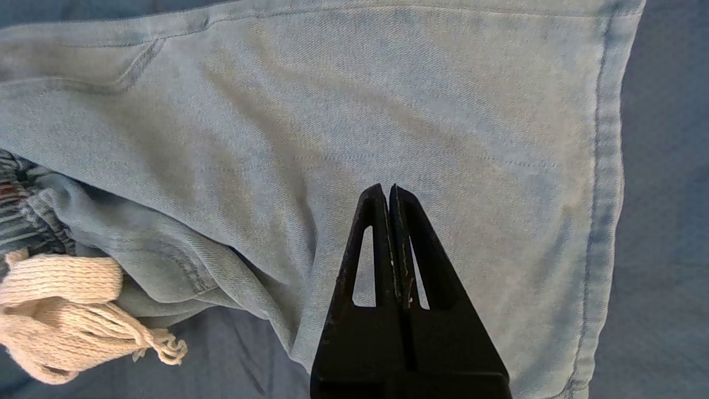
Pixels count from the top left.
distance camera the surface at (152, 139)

About 9.4 inches.

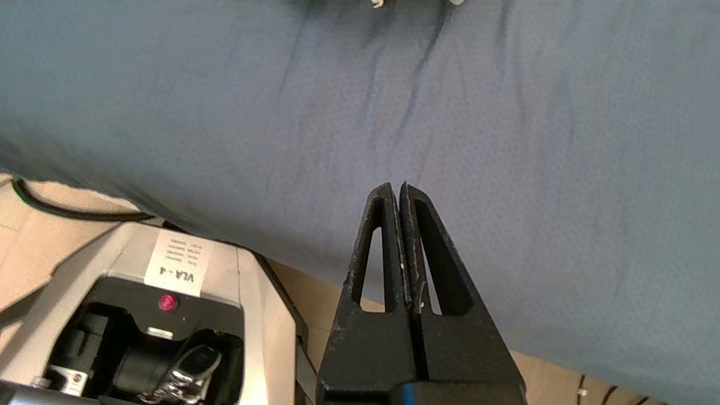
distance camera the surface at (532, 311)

About 14.6 inches.

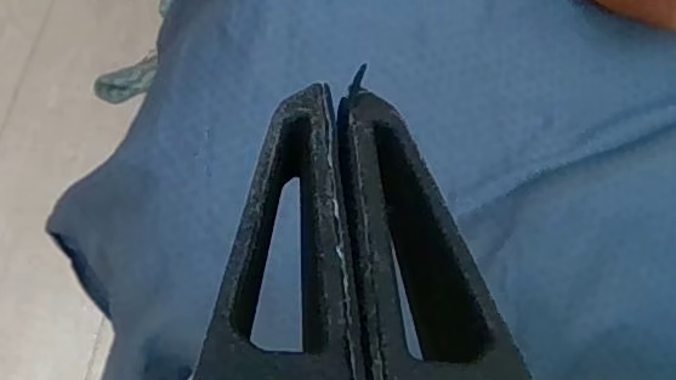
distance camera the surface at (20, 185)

About 36.6 inches.

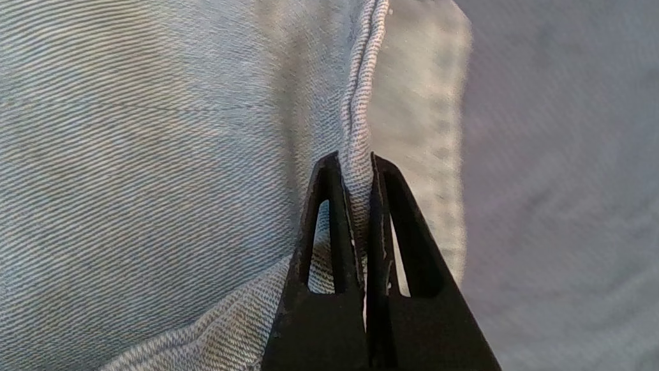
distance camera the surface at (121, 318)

About 6.1 inches.

